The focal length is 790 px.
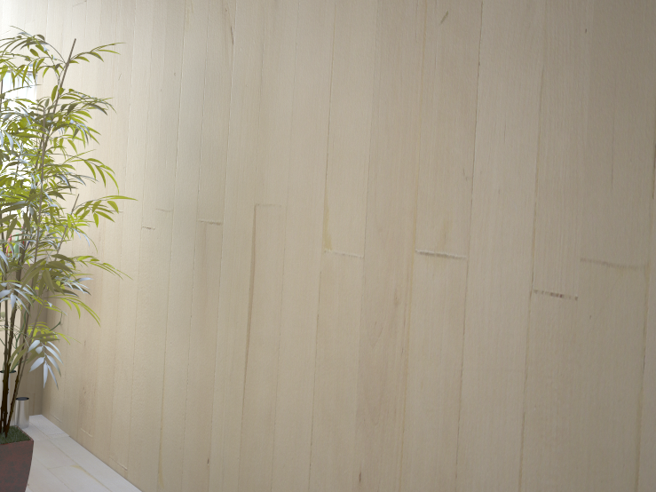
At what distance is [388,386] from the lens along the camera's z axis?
6.86ft

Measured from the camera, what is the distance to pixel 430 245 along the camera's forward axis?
1974mm

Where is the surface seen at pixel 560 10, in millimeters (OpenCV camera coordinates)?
(501, -508, 1674)

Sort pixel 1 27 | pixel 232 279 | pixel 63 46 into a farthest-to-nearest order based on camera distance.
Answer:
1. pixel 1 27
2. pixel 63 46
3. pixel 232 279

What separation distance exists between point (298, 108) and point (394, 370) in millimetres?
849

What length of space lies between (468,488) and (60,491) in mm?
1873

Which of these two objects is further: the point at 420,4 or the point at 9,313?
the point at 9,313

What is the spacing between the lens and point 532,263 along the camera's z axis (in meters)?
1.74

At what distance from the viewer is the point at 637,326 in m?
1.56

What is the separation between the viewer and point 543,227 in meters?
1.72

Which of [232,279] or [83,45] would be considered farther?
[83,45]

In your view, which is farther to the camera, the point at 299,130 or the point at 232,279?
the point at 232,279

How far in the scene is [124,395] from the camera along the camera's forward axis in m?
3.31

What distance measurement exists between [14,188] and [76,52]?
1.45 metres

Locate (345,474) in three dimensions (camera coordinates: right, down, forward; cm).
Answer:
(5, 63, 222)

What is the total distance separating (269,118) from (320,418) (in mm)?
943

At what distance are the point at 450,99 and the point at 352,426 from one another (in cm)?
93

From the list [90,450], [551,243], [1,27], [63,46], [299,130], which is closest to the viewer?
[551,243]

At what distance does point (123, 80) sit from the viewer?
11.0ft

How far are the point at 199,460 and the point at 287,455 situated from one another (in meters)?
0.54

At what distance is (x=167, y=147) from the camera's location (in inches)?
120

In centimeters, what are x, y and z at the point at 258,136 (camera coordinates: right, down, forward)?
(-23, -36, 256)

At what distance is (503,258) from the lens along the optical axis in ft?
5.91
